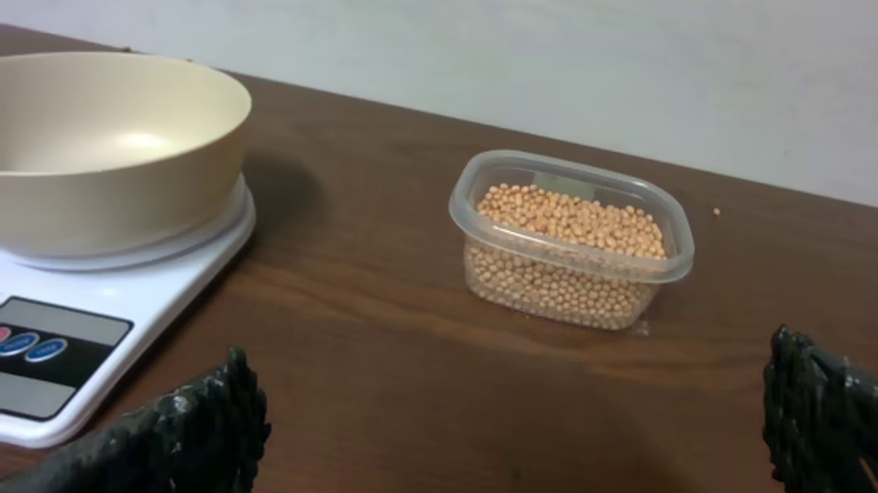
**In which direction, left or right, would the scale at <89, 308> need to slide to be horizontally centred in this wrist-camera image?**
Right.

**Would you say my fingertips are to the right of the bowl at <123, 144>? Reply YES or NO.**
YES.

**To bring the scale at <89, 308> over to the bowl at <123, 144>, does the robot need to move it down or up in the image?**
Up.

